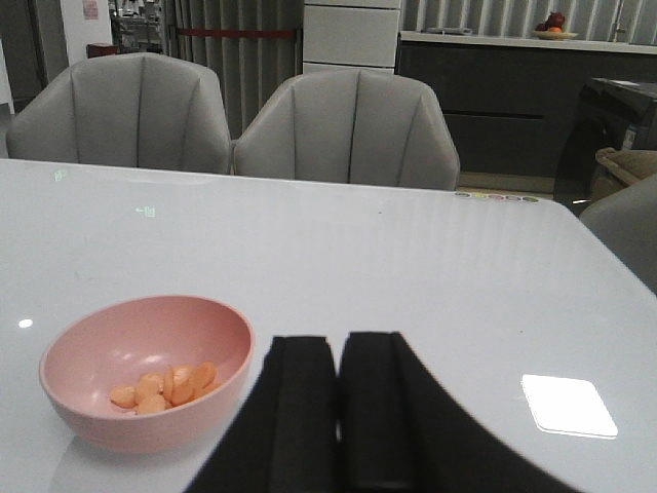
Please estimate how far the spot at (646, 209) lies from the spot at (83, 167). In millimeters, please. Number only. 932
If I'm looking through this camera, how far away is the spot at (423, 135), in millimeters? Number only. 1077
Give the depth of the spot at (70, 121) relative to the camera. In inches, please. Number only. 44.5
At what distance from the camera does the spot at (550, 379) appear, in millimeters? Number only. 434
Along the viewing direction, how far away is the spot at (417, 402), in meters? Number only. 0.085
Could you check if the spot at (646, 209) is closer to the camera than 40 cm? no
